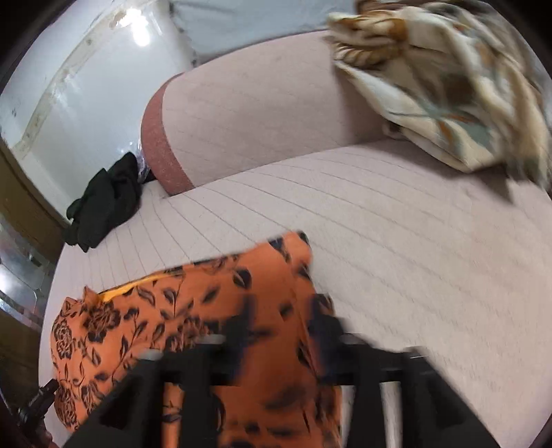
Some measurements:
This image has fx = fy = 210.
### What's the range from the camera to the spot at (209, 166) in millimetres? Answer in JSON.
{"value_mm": 346}

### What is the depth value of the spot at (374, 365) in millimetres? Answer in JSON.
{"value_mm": 61}

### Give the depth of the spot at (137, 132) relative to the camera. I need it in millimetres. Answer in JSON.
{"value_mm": 468}

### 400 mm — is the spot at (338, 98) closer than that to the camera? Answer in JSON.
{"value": true}

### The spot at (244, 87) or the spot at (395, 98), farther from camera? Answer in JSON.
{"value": "spot at (244, 87)"}

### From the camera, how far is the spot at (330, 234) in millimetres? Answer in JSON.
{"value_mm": 224}

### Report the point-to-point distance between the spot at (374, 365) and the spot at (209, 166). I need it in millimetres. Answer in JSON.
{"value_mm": 372}

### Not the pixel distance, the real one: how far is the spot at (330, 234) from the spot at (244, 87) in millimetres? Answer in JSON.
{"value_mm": 262}

